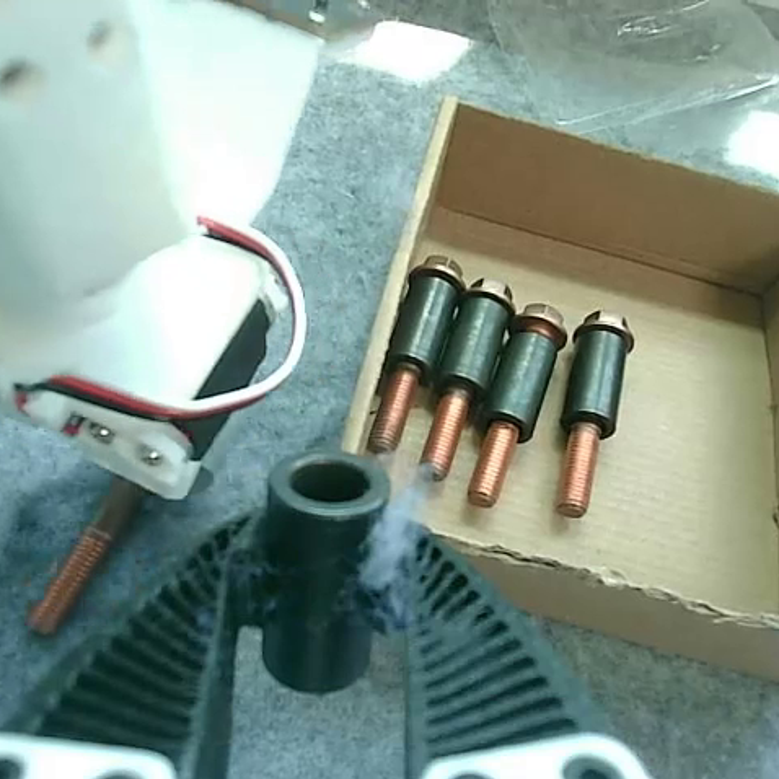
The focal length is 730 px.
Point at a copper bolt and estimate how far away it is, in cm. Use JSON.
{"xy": [584, 435], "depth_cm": 23.8}
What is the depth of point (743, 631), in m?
0.18
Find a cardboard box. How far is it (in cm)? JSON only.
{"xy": [714, 550], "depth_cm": 23.7}
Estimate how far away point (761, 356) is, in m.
0.28
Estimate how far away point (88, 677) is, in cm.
8.4
